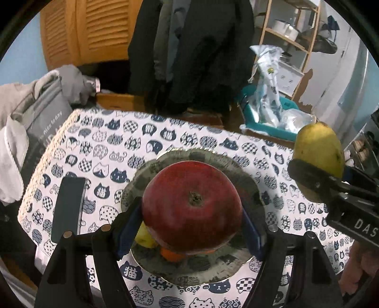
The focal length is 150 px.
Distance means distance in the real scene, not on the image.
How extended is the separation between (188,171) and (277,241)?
2.70 inches

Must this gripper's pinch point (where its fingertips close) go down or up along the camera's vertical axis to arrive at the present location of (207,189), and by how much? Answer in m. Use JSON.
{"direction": "up", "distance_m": 0.018}

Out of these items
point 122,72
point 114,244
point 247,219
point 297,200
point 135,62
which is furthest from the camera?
point 122,72

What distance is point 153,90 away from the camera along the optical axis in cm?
53.7

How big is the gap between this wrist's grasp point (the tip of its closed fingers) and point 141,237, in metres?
0.111

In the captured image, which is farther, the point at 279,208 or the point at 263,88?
the point at 263,88

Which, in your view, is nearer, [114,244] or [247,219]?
[114,244]

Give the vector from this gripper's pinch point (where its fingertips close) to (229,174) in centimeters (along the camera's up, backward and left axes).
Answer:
(0.6, -15.3, -8.3)

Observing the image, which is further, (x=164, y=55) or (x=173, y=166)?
(x=164, y=55)

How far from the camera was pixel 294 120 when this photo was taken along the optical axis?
0.484m

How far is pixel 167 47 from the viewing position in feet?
1.231

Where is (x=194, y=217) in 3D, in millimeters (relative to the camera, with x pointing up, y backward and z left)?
(-31, -75, -3)

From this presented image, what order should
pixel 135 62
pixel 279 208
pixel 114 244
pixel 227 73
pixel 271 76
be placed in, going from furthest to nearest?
1. pixel 227 73
2. pixel 135 62
3. pixel 271 76
4. pixel 279 208
5. pixel 114 244

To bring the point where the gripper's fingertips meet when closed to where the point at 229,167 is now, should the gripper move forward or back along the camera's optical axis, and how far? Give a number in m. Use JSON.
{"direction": "forward", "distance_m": 0.150}

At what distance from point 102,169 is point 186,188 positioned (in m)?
0.283

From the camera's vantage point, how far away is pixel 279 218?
0.251m

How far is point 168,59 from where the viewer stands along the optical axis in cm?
40.9

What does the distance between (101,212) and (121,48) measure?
64.1 centimetres

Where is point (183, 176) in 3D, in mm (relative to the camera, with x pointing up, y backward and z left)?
(-10, -87, 3)

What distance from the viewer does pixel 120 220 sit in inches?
3.03

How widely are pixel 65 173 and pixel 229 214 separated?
368mm

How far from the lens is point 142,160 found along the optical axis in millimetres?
316

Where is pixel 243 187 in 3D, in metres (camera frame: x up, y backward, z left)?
(-0.054, -0.262, -0.104)

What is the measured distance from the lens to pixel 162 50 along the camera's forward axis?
1.287 feet

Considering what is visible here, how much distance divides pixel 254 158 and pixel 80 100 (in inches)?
29.92

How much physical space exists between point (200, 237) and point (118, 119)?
37.4cm

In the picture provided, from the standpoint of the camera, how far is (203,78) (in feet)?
1.740
